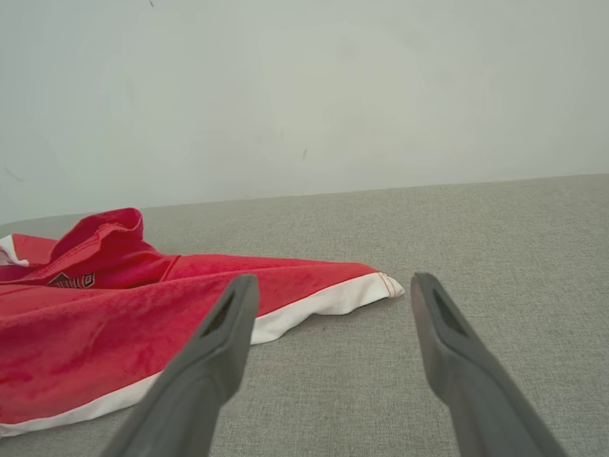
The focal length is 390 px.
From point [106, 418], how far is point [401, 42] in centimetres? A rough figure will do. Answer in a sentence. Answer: It's about 55cm.
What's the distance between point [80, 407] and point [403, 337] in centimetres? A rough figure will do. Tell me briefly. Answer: 21cm or so.
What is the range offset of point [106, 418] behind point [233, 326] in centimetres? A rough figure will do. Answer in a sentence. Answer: The gap is 16cm.
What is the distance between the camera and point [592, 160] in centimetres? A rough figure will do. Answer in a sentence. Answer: That's 56cm.
